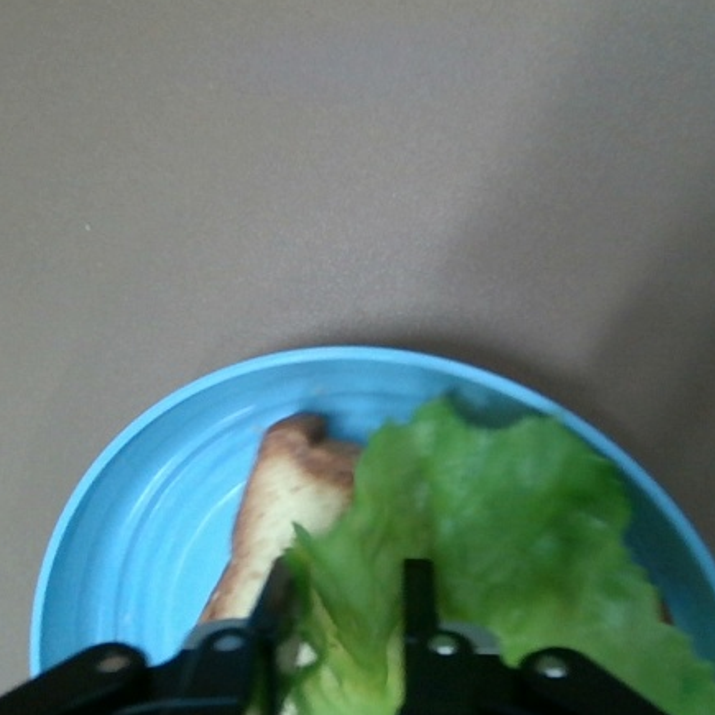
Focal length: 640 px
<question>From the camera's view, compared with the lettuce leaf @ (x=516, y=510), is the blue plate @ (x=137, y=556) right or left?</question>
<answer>left</answer>
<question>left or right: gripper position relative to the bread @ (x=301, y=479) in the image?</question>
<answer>right</answer>
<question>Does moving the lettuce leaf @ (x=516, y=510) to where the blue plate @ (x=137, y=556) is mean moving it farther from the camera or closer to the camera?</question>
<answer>farther</answer>
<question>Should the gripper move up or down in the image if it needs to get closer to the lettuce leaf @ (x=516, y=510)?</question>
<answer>up</answer>
